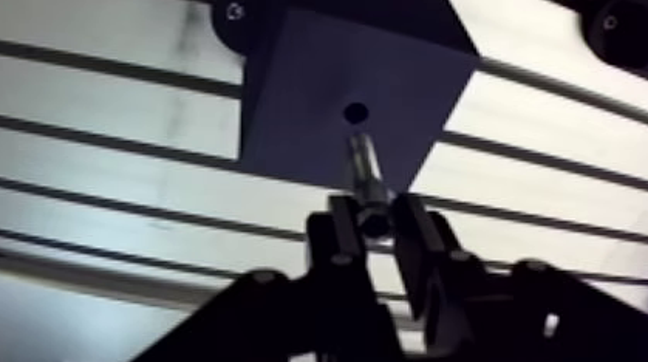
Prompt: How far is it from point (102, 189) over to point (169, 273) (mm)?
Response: 87

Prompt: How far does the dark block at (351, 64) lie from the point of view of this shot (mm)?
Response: 208

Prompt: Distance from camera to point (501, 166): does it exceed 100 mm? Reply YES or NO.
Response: YES.

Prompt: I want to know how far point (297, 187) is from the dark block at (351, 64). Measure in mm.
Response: 150

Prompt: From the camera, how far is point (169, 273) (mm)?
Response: 395

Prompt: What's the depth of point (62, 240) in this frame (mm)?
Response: 364

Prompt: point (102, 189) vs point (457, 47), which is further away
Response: point (102, 189)

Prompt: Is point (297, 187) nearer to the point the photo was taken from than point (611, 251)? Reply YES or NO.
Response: YES.

